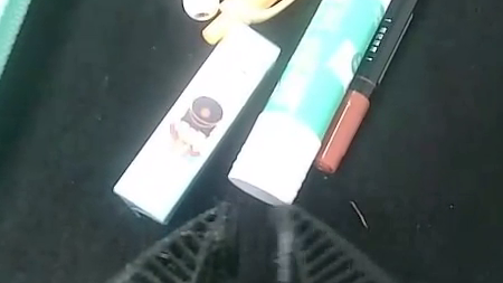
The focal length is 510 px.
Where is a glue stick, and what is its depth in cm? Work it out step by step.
Pixel: (275, 157)
Endpoints: (288, 61), (345, 90)
Size in pixels = √((345 - 288)² + (90 - 61)²) = 64 px
Physical size ≈ 1.9 cm
Depth = focal length × physical size / size in pixels = 510 × 1.9 / 64 = 15.1 cm
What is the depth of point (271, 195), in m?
0.144
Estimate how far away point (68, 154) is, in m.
0.150
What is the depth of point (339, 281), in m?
0.103
